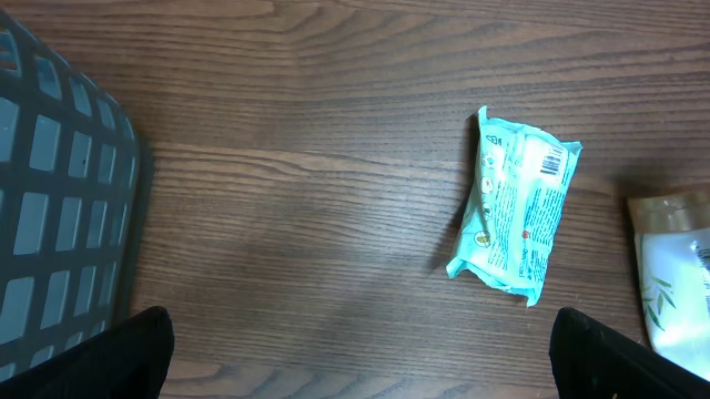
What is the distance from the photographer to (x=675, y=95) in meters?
0.28

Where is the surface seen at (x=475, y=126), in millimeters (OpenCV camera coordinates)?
(93, -58, 281)

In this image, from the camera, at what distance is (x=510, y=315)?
0.27 meters

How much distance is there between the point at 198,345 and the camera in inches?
10.43

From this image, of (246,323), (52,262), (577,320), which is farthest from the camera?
(246,323)

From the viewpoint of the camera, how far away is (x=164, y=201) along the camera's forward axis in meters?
0.27

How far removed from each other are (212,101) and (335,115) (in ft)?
0.32

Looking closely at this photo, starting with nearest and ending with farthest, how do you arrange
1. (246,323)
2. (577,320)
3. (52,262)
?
(577,320) < (52,262) < (246,323)

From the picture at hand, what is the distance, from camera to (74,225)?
0.18m

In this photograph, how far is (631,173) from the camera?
0.28 meters

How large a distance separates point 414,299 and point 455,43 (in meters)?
0.20

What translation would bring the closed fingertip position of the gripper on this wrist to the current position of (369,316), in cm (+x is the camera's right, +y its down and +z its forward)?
(1.1, 5.2, 17.2)

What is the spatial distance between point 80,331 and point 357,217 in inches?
7.12

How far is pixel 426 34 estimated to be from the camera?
0.946ft

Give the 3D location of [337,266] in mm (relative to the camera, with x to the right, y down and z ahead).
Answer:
(-14, 49, 270)

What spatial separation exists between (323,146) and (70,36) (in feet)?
0.73

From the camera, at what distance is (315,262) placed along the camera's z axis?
0.888ft

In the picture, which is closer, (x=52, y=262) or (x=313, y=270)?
(x=52, y=262)

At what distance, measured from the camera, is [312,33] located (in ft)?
0.94

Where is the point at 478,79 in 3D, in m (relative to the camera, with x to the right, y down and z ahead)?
(0.097, -0.097, 0.285)

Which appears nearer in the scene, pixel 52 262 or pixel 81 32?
pixel 52 262

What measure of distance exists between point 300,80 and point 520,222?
0.639 feet

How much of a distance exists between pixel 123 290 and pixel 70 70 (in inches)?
6.03

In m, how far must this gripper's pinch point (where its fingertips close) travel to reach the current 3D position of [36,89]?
0.16

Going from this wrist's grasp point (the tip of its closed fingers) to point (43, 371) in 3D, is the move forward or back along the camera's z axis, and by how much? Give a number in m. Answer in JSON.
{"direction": "back", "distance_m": 0.034}

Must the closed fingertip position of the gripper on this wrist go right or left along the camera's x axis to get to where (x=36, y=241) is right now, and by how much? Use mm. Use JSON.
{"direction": "left", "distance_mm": 137}

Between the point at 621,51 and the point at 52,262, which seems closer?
the point at 52,262
